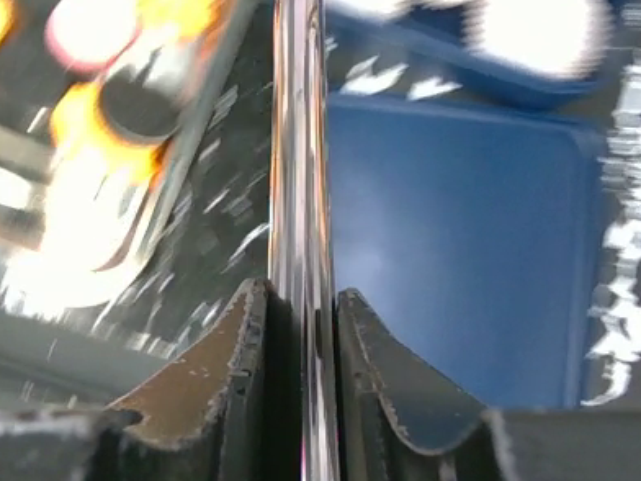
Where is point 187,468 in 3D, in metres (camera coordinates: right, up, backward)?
(-0.009, -0.015, -0.043)

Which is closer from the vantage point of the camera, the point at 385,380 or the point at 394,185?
the point at 385,380

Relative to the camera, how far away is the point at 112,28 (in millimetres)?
358

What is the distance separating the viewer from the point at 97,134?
0.347m

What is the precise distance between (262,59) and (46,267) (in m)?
0.170

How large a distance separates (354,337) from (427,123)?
285mm

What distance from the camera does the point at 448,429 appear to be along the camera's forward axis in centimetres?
7.0

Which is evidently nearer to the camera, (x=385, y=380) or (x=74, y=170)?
(x=385, y=380)

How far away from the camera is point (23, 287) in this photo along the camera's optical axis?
14.11 inches

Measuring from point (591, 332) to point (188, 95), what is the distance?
27.2cm

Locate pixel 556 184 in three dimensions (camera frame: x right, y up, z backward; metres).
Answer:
(0.140, 0.034, -0.379)

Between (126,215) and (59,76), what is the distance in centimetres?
8.6

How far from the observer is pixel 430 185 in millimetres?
375

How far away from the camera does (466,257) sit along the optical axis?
0.376 m

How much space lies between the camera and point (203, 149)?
36.8 cm

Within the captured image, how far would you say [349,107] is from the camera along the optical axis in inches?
14.64

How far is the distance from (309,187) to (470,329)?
270mm

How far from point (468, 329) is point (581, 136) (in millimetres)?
133

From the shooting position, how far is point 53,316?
364 mm

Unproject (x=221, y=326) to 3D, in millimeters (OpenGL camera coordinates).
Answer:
(-18, -16, -117)

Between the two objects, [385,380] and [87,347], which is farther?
[87,347]
